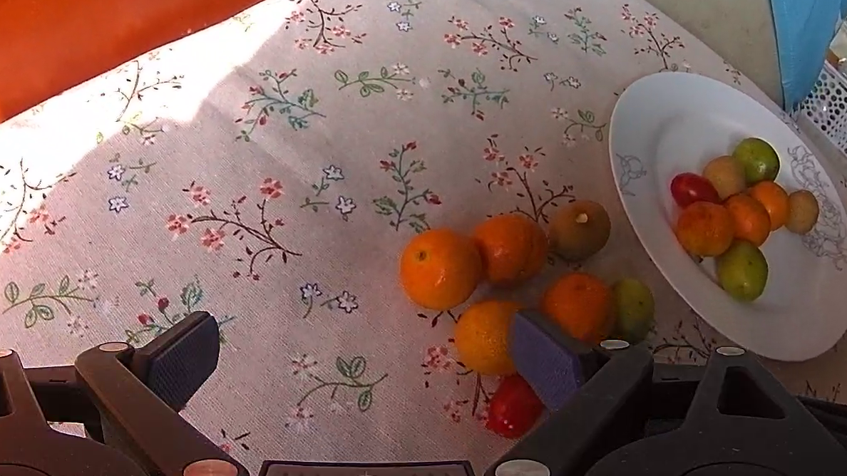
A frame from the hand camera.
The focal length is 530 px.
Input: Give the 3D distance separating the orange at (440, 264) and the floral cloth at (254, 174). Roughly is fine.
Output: 10 cm
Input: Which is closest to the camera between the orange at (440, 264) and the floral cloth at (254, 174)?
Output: The orange
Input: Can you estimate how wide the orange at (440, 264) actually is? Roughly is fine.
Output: 3 cm
